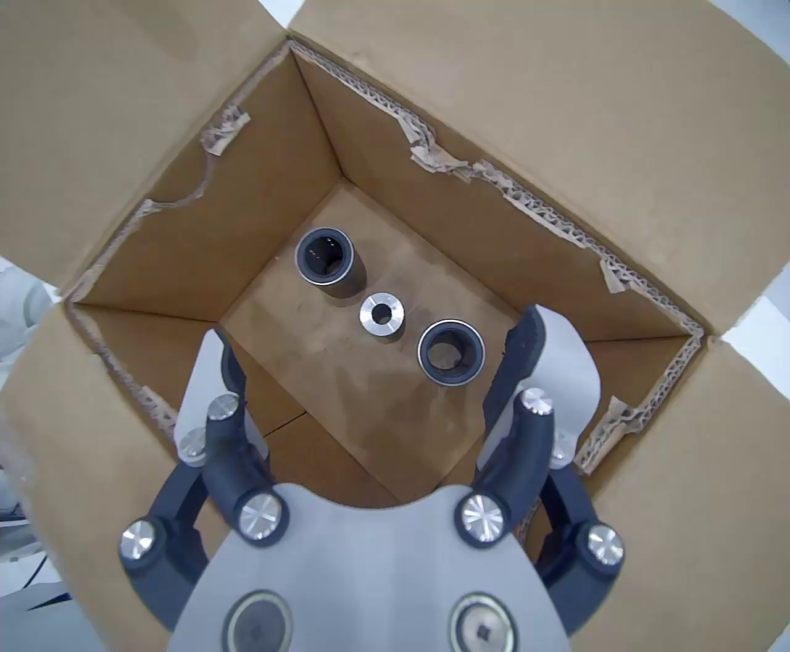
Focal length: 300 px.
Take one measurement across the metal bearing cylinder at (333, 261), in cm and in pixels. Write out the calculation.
Real span ≈ 4.8 cm
Endpoints: (303, 278), (355, 250)
Span in pixels = √((355 − 303)² + (278 − 250)²) = 59 px
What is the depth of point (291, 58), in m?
0.186
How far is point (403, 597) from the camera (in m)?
0.046
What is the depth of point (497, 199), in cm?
16.3
